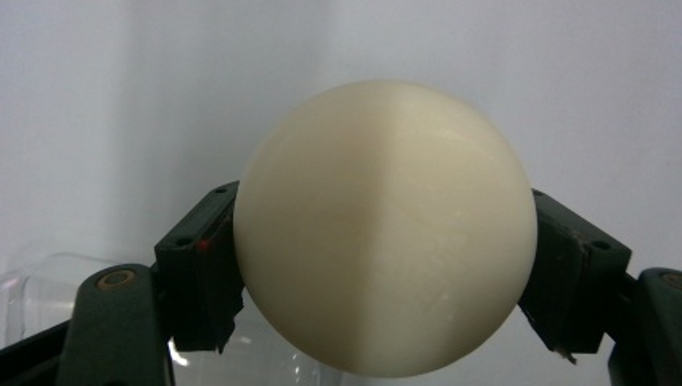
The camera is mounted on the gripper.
Query: the depth at the spot at <234, 60>?
Result: About 13.2 cm
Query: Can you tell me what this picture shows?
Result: A smooth, cream-coloured round object sits between two black gripper fingers above a pale surface, with some clear plastic at the lower left.
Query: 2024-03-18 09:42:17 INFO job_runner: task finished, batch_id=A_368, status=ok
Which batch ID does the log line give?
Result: The batch ID in the log line is A_368.
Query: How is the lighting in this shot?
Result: Soft and a bit dim, with shading on the left.
Query: Quick one: depth of the cream ball seen at <385, 225>?
Result: About 6.5 cm
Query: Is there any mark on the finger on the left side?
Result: Yes, there is a small red mark on it.
